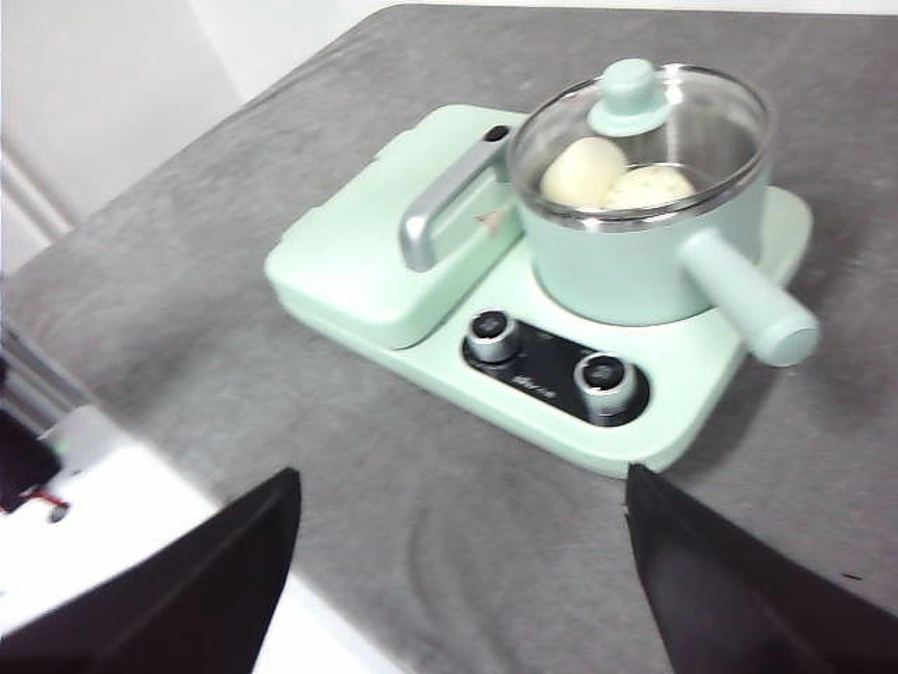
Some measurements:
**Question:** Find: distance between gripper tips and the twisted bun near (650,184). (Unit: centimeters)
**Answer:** Roughly 32.3 centimetres

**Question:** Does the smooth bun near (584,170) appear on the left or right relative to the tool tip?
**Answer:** Right

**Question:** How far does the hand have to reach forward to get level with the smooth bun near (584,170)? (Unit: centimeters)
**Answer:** Roughly 33.1 centimetres

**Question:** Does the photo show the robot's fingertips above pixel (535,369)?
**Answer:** No

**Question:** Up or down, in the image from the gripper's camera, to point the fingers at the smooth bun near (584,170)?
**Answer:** Up

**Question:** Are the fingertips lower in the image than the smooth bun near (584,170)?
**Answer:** Yes

